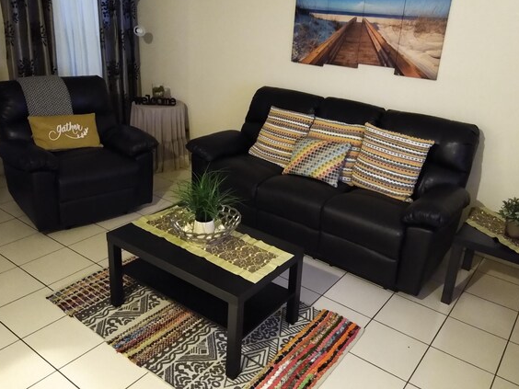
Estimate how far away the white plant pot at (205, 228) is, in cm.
209.6
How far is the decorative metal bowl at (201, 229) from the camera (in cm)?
215.0
